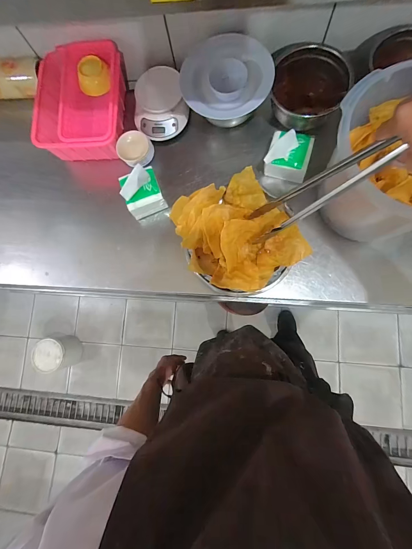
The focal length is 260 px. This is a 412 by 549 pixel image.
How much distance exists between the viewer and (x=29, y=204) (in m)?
0.783

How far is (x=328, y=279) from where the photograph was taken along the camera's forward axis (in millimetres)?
658

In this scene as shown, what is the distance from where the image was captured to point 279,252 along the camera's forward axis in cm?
57.4

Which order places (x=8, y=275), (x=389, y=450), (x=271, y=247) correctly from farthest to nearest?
(x=389, y=450)
(x=8, y=275)
(x=271, y=247)

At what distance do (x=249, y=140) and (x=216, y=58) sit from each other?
8.25 inches

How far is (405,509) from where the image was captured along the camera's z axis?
0.206 meters

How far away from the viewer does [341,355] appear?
1391 millimetres

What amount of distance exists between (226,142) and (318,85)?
0.917ft

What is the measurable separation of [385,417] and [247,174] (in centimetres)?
144.5

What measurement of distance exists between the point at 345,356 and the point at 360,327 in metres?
0.174

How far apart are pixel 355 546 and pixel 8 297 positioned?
1974 millimetres

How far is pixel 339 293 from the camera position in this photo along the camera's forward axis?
0.647 metres

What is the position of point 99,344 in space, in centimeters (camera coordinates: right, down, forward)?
(-61.7, 40.6, 152.2)

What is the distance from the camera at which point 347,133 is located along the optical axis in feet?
1.487

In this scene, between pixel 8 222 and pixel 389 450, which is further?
pixel 389 450

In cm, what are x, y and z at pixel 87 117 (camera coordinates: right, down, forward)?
(-32.1, -42.7, 71.3)

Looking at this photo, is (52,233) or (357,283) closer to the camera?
(357,283)

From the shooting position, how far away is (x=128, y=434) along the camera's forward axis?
1.301 feet

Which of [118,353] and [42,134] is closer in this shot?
[42,134]

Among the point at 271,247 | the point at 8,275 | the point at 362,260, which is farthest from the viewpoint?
the point at 8,275

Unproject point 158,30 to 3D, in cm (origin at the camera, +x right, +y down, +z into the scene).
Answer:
(-12.9, -66.4, 71.4)

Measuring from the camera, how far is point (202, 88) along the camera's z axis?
63.6cm

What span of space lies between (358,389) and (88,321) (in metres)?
1.546
